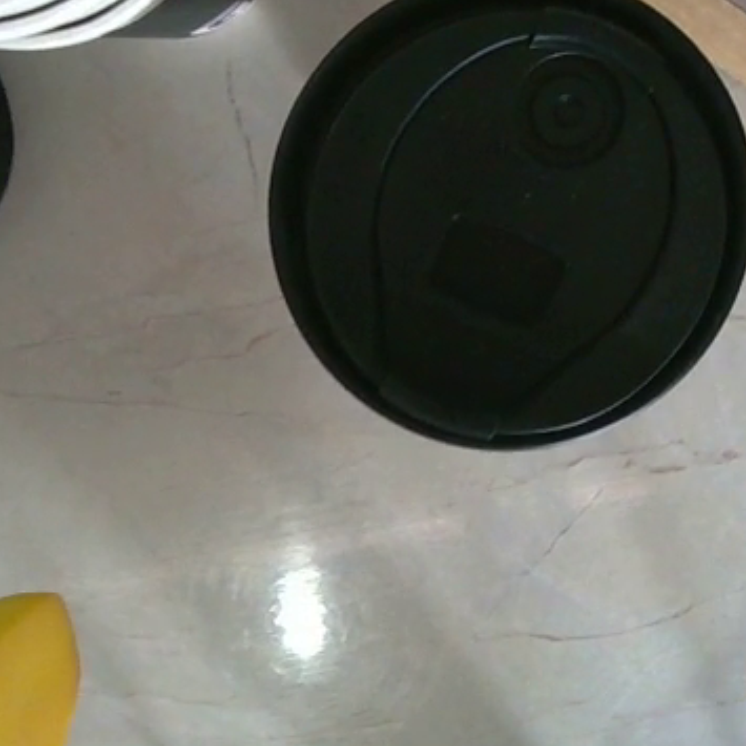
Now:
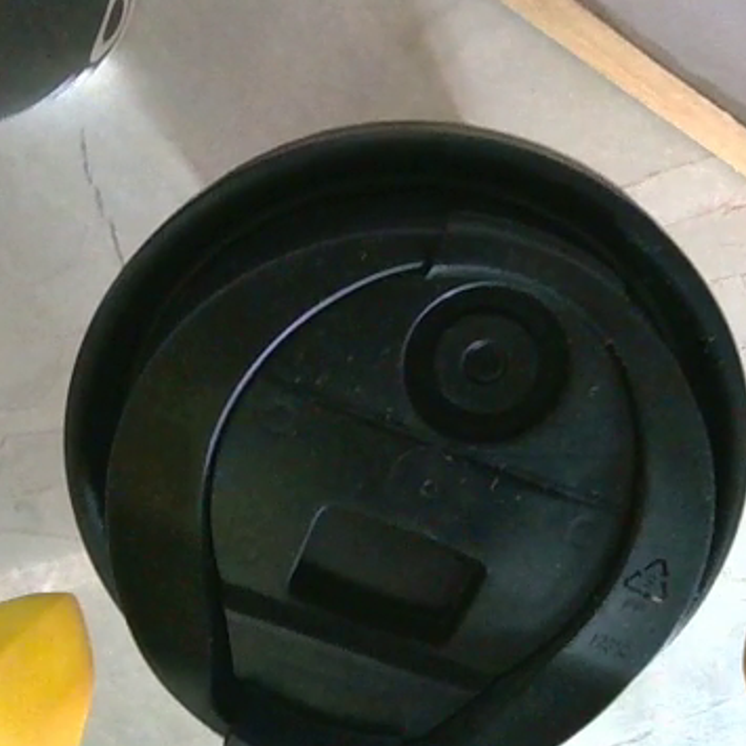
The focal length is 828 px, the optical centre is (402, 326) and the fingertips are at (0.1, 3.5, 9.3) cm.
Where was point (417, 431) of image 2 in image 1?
[521, 158]
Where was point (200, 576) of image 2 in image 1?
[369, 270]
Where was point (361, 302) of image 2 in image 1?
[486, 63]
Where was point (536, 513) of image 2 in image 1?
[602, 220]
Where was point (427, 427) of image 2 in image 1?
[528, 156]
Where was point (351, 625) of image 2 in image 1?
[466, 307]
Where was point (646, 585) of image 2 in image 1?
[675, 284]
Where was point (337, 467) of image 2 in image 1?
[466, 185]
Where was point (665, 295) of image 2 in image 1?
[692, 81]
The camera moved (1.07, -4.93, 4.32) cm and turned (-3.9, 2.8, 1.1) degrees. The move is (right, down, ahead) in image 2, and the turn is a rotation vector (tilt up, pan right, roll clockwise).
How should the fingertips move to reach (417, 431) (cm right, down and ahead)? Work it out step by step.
Match in image 1: (521, 158)
Lens distortion: small
With the camera's turn undone = (521, 158) rotated by (3.9, -2.8, -1.1) degrees = (478, 98)
Disparity in y = 98 - 431 = -333 px
Pixels from centre = 98 - 326 = -228 px
Depth = (focal length * move down - pixels from centre * move ahead) / disparity = (828 * (-4.93) - (-228) * 4.32) / (-333) = (-4082.04 - (-984.96)) / (-333) = -3097.08 / (-333) = 9.3 cm
Right of the camera = (x - centre x) * depth / focal length = (417 - 402) * 9.3 / 828 = 0.2 cm
Down from the camera = (y - centre y) * depth / focal length = (431 - 326) * 9.3 / 828 = 1.2 cm
From the fingertips = (right, down, depth) - fingertips = (0.2, 1.2, 9.3) - (0.1, 3.5, 9.3) = (0.1, -2.3, 0.0) cm
Would closing now pinch that exact spot? no
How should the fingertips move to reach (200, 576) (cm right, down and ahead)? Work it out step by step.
Match in image 1: (369, 270)
Lens distortion: small
With the camera's turn undone = (369, 270) rotated by (3.9, -2.8, -1.1) degrees = (326, 214)
Disparity in y = 214 - 576 = -362 px
Pixels from centre = 214 - 326 = -112 px
Depth = (focal length * move down - pixels from centre * move ahead) / disparity = (828 * (-4.93) - (-112) * 4.32) / (-362) = (-4082.04 - (-483.84)) / (-362) = -3598.2 / (-362) = 9.9 cm
Right of the camera = (x - centre x) * depth / focal length = (200 - 402) * 9.9 / 828 = -2.4 cm
Down from the camera = (y - centre y) * depth / focal length = (576 - 326) * 9.9 / 828 = 3.0 cm
From the fingertips = (right, down, depth) - fingertips = (-2.4, 3.0, 9.9) - (0.1, 3.5, 9.3) = (-2.5, -0.5, 0.6) cm
Would closing now pinch that exact spot? maybe
